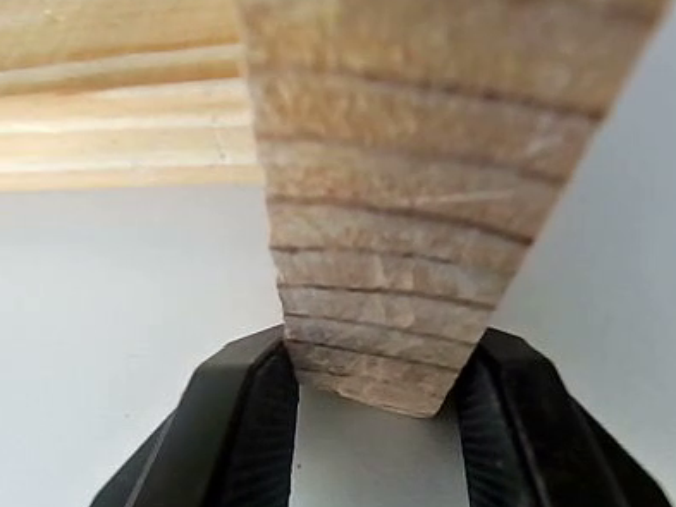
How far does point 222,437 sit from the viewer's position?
61 millimetres

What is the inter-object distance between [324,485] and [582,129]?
0.070 meters

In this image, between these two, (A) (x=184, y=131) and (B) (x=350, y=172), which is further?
(A) (x=184, y=131)

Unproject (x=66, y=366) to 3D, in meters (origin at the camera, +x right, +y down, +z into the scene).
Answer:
(-0.056, 0.023, 0.108)

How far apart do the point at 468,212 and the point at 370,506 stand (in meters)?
0.057

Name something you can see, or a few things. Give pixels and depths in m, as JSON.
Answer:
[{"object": "end grain", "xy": [377, 203], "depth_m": 0.056}]

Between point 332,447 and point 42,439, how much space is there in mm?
57

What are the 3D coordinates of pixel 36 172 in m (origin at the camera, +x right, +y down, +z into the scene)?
(-0.070, -0.018, 0.128)

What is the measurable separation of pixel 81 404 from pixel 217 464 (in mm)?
57

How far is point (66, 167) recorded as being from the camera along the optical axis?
0.125 m

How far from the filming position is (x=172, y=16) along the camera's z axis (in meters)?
0.120

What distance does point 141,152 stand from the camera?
0.120m

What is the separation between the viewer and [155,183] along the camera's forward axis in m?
0.129

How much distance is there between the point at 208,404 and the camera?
0.066 m

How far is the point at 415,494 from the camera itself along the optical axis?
86mm

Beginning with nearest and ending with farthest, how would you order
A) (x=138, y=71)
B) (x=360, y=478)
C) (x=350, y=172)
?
(x=350, y=172) → (x=360, y=478) → (x=138, y=71)

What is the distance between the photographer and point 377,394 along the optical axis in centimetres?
8.6

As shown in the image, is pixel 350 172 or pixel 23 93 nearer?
pixel 350 172
